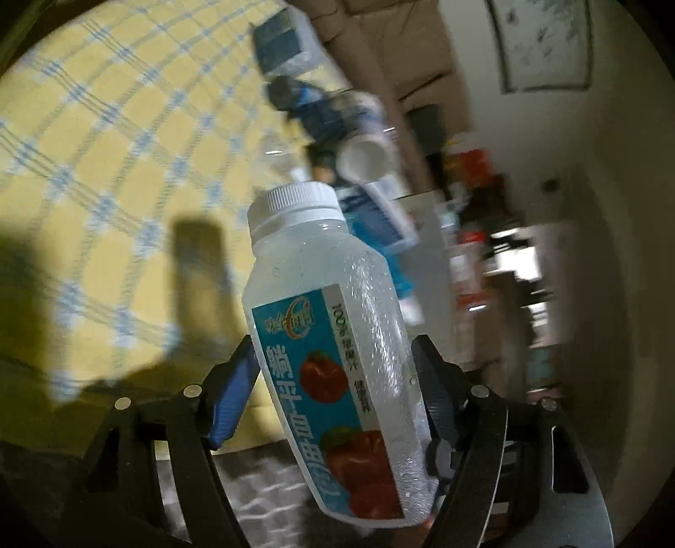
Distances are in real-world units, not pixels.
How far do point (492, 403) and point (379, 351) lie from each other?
44mm

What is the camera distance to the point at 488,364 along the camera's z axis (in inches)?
66.14

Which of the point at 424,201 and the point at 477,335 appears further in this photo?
the point at 477,335

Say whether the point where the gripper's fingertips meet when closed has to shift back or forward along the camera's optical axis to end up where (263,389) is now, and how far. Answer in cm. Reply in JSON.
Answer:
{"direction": "forward", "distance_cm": 2.4}

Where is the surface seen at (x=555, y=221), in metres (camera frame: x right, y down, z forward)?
(3.483, -0.813, 2.959)

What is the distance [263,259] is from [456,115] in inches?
74.42

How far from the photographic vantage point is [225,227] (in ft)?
0.484

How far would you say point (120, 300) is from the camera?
0.277ft

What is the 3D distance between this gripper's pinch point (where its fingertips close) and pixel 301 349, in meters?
0.046

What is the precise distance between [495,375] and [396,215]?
6.477 ft

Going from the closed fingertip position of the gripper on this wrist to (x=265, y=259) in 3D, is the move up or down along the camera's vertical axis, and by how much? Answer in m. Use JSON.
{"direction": "up", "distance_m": 0.040}

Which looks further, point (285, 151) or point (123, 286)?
point (285, 151)

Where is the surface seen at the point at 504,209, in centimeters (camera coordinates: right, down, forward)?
(187.3, -69.9, 238.3)

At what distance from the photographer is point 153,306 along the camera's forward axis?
0.099m

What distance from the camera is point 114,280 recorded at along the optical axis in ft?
0.272

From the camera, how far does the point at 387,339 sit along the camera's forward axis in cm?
8.6

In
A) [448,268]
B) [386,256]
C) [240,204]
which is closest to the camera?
[240,204]

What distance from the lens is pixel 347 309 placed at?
0.083 metres

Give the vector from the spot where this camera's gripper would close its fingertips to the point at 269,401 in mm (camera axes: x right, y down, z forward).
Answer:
(-44, 52, 25)

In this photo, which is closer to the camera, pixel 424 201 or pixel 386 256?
pixel 386 256

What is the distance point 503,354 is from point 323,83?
231.2cm

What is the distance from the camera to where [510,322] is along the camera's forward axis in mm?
1881

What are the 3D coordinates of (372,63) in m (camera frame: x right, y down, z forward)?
(0.157, -0.877, 0.828)

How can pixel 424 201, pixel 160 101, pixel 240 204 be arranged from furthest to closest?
1. pixel 424 201
2. pixel 240 204
3. pixel 160 101

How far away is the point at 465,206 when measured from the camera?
2.383 m

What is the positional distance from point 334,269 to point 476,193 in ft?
8.911

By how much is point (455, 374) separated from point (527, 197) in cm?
366.4
